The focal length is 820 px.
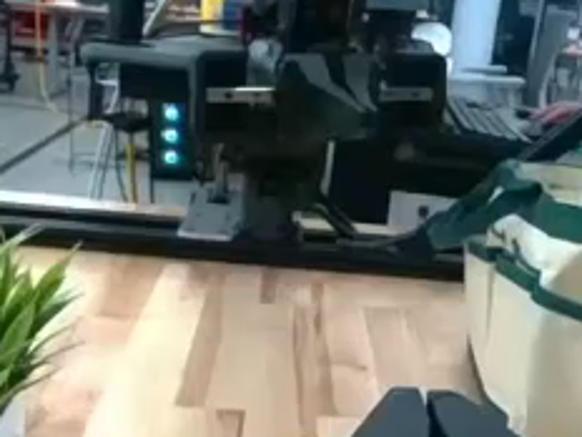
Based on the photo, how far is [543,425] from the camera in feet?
1.464

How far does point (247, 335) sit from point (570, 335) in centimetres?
20.8

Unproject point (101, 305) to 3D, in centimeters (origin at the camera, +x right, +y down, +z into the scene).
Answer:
(-12.9, 6.0, 56.5)

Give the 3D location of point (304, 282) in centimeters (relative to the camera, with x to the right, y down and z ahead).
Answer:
(1.1, 5.0, 63.3)

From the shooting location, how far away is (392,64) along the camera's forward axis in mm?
595

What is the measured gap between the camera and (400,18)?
0.598m

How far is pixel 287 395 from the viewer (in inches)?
18.41

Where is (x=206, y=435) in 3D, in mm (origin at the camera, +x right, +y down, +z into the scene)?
(-44, 115, 426)

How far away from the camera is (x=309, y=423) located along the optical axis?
0.442 m

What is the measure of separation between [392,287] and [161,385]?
23.1cm

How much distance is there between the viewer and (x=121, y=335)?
1.727 feet

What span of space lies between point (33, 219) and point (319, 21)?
12.46 inches

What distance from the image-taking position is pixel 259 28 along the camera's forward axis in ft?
1.927

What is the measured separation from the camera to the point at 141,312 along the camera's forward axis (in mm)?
561

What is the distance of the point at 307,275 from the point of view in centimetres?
65.0

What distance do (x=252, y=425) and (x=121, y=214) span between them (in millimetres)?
336

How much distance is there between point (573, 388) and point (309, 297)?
0.218 metres

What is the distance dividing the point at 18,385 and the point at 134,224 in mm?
389
